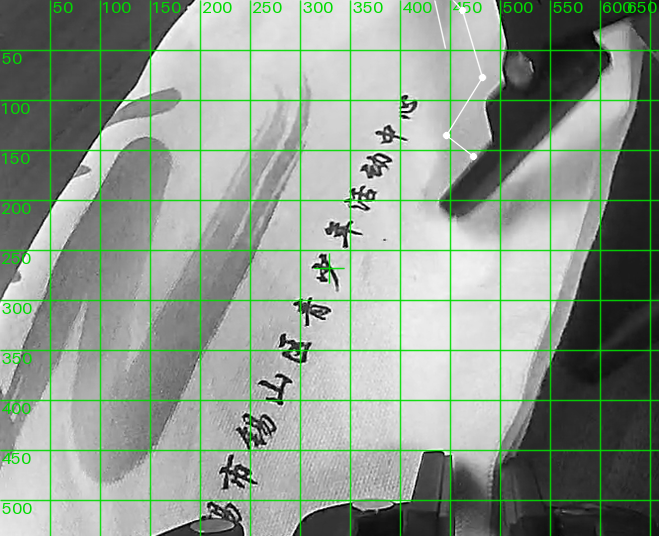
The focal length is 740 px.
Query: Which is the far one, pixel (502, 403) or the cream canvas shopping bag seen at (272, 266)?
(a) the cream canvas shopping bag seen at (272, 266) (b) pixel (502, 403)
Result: (a)
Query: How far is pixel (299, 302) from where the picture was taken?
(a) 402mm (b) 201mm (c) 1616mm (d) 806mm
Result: (b)
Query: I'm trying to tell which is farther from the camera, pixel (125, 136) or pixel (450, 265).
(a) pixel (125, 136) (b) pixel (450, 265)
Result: (a)
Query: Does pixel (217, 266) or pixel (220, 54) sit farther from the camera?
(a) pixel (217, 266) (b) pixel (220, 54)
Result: (b)
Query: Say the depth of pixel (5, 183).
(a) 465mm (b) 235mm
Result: (b)
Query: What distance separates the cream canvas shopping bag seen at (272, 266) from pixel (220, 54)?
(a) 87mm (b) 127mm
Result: (a)
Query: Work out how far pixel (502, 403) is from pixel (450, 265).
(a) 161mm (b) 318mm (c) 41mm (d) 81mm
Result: (c)
